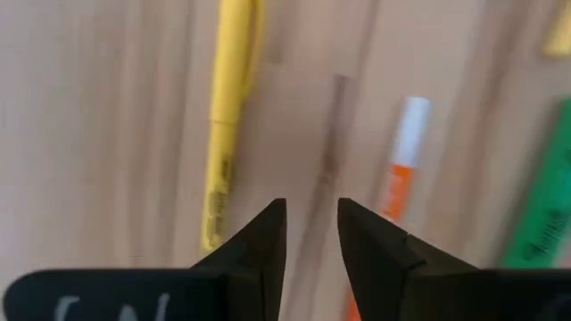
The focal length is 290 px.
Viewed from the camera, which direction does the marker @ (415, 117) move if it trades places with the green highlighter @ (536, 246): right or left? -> right
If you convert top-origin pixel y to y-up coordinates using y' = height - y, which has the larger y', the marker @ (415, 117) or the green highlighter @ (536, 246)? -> the marker
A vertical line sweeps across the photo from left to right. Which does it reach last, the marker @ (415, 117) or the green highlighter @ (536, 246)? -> the green highlighter
